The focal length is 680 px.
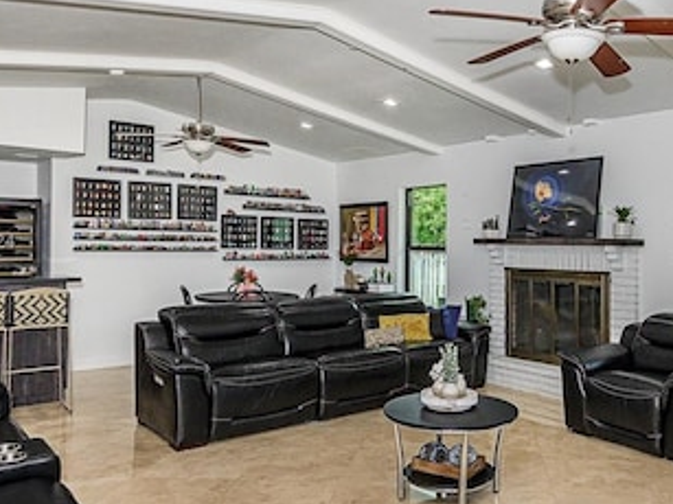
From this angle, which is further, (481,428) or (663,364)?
(663,364)

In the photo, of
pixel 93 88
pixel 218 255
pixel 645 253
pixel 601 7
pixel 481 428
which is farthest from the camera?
pixel 218 255

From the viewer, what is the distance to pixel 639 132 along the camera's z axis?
19.5 ft

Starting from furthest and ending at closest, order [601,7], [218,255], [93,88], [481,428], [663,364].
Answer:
1. [218,255]
2. [93,88]
3. [663,364]
4. [481,428]
5. [601,7]

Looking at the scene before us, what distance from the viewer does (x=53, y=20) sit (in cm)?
514

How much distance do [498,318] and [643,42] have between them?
3.49m

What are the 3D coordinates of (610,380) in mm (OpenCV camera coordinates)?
(2040, 956, 4804)

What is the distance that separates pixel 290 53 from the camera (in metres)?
6.14

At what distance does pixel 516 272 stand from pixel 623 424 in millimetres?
2631

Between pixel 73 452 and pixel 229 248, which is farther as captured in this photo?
pixel 229 248

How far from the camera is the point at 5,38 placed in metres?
5.50

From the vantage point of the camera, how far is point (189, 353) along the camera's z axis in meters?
5.52

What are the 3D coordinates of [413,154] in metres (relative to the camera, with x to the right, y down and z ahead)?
(1.03, -1.27, 8.77)

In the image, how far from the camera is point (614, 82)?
5.29 metres

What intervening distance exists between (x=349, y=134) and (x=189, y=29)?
3319mm

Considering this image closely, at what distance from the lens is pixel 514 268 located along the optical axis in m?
7.07

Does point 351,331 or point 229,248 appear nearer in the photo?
point 351,331

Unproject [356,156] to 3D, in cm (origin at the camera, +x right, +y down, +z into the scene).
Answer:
(32, -136, 966)

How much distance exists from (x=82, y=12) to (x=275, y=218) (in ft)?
16.2

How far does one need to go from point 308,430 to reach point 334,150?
16.2ft

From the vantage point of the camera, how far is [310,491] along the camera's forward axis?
4137 millimetres

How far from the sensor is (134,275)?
28.6 feet

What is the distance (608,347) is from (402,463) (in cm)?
228
